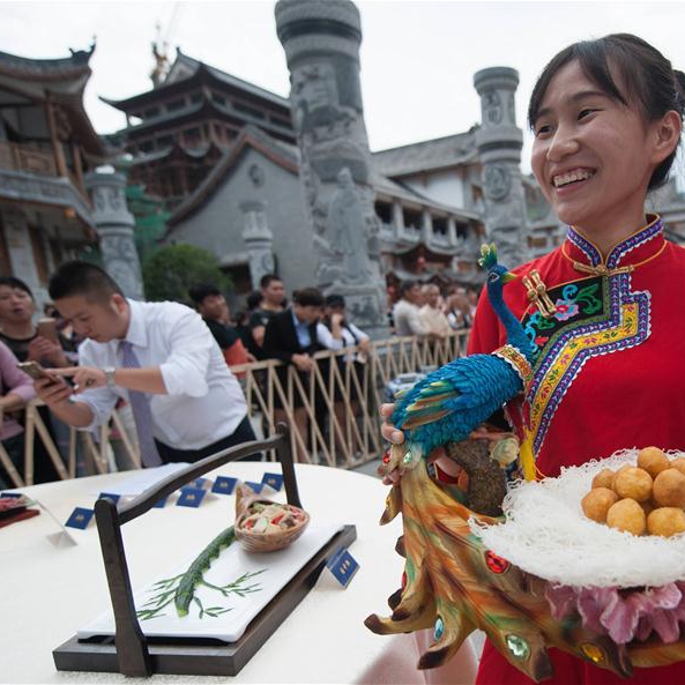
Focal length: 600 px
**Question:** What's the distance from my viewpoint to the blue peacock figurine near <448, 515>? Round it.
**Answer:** The depth is 60 centimeters.

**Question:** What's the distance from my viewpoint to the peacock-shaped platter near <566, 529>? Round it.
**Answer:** The depth is 55 centimeters.

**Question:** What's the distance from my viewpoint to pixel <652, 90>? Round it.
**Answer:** The depth is 75 centimeters.

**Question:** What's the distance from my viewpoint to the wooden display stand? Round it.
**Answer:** The depth is 75 centimeters.

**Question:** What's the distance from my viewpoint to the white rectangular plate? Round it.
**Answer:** The depth is 88 centimeters.

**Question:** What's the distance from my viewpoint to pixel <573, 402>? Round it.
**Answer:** The depth is 76 centimeters.

